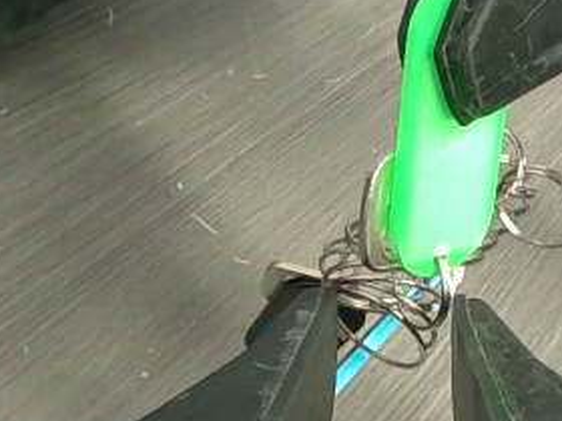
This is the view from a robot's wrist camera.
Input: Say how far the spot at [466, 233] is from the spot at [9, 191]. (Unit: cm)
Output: 31.0 cm.
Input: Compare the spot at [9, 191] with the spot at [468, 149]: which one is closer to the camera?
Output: The spot at [468, 149].
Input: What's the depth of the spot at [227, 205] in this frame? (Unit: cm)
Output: 42.9 cm.
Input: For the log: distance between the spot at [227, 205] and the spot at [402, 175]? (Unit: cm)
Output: 31.5 cm.
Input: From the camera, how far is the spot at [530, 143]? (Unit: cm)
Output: 53.5 cm.
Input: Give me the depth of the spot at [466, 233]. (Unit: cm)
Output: 12.6 cm.
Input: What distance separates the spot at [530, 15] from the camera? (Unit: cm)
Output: 11.1 cm.
